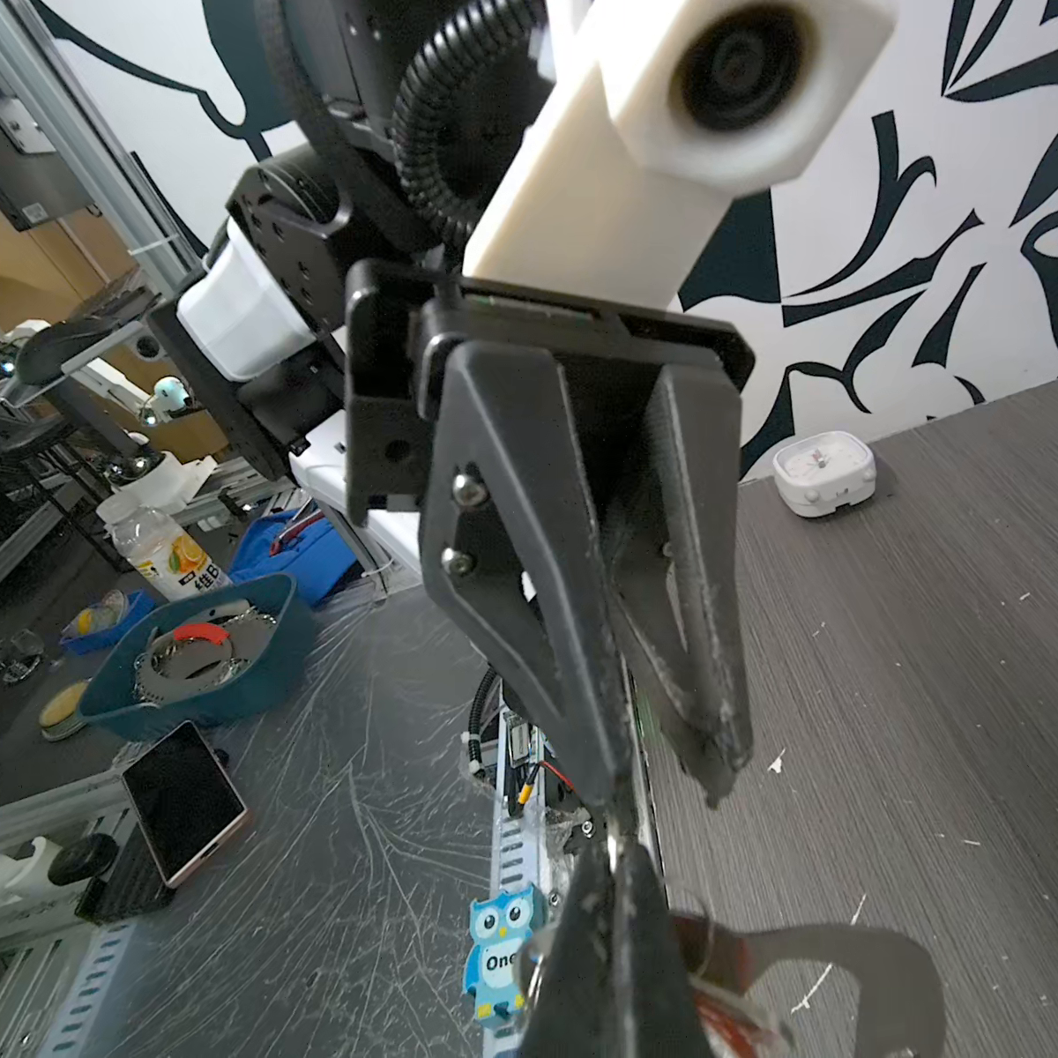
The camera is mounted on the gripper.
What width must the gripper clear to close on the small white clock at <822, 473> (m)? 0.099 m
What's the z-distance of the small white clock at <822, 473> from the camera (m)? 0.606 m
